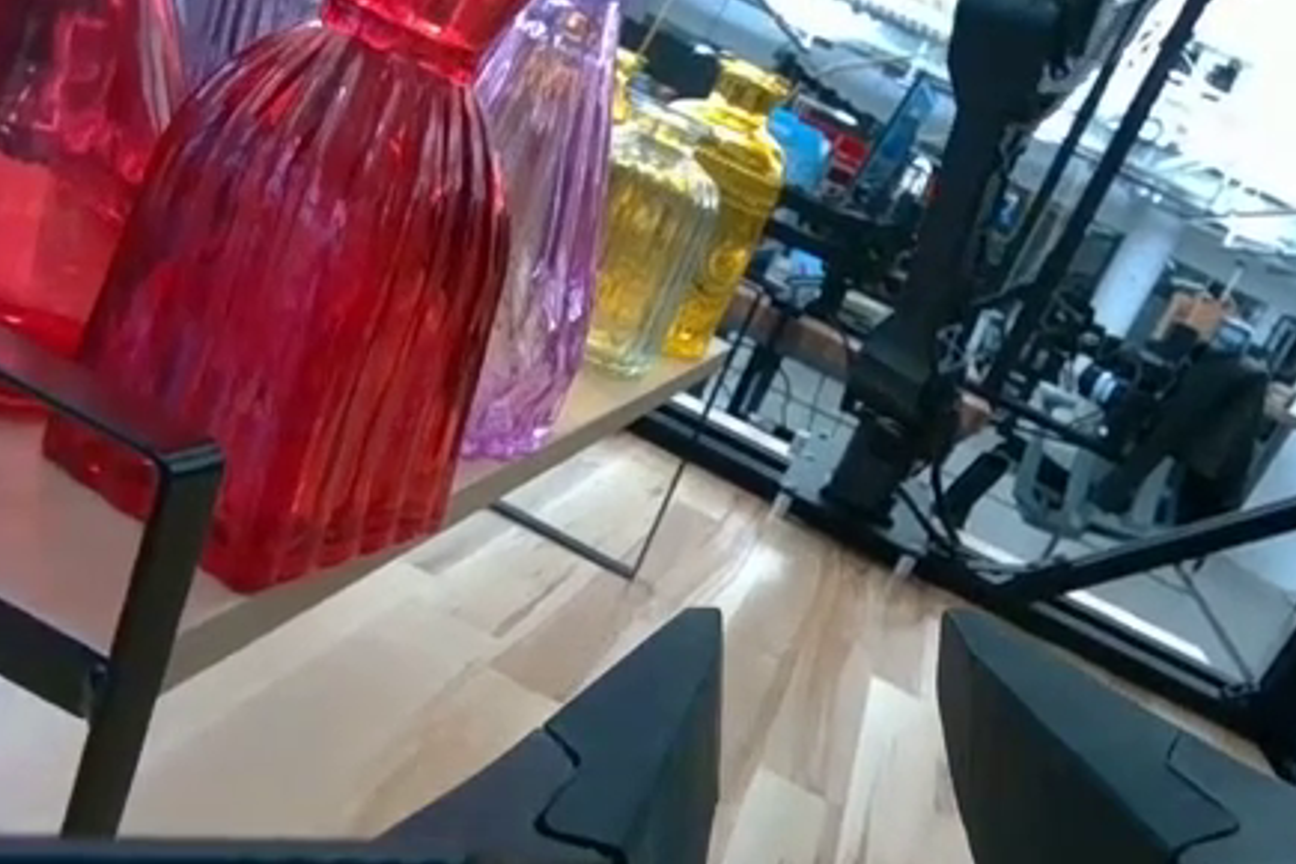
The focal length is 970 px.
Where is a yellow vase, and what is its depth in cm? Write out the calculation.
Location: (740, 153)
Opposite edges: (715, 328), (734, 60)
Size in pixels = sqrt((734 - 715)**2 + (328 - 60)**2) = 269 px
True size ~ 11.3 cm
Depth = focal length * true size / size in pixels = 970 * 11.3 / 269 = 40.7 cm
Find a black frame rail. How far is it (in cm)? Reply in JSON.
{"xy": [99, 683], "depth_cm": 13.4}
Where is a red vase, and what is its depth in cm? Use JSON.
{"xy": [290, 323], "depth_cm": 15.5}
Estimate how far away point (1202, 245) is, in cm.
442.8
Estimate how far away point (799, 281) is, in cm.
189.4
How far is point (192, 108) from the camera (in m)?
0.156
